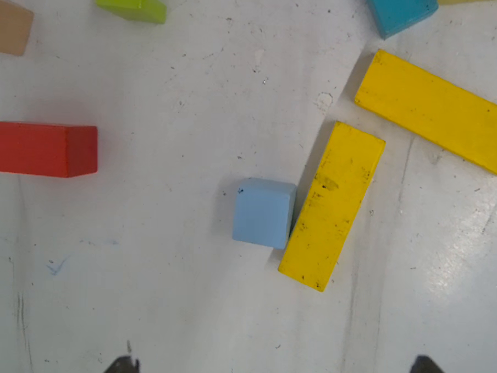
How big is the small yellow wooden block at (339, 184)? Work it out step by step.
Actual size ≈ 8.8 cm
Edge pixels: (300, 281), (361, 131)
Size in the image = √((361 − 300)² + (281 − 131)²) = 162 px
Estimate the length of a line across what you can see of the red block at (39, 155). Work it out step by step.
Actual size ≈ 2.9 cm
Edge pixels: (39, 175), (41, 124)
Size in the image = √((41 − 39)² + (175 − 124)²) = 51 px
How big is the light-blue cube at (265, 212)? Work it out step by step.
Actual size ≈ 3.1 cm
Edge pixels: (235, 208), (291, 217)
Size in the image = √((291 − 235)² + (217 − 208)²) = 57 px
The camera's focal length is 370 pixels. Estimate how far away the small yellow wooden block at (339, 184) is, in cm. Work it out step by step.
Depth = focal length × actual size / size in the image = 370 × 8.8 / 162 = 20.1 cm
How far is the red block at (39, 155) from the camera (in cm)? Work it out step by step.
Depth = focal length × actual size / size in the image = 370 × 2.9 / 51 = 21.0 cm
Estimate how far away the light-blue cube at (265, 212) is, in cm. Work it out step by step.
Depth = focal length × actual size / size in the image = 370 × 3.1 / 57 = 20.1 cm
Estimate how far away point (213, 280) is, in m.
0.243
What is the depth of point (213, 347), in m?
0.248
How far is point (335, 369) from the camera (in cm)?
23.5
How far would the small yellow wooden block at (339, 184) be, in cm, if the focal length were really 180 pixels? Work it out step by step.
Depth = focal length × actual size / size in the image = 180 × 8.8 / 162 = 9.8 cm
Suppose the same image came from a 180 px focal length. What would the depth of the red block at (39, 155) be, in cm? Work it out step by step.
Depth = focal length × actual size / size in the image = 180 × 2.9 / 51 = 10.2 cm
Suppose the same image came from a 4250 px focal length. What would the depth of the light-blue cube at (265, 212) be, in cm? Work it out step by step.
Depth = focal length × actual size / size in the image = 4250 × 3.1 / 57 = 231.1 cm
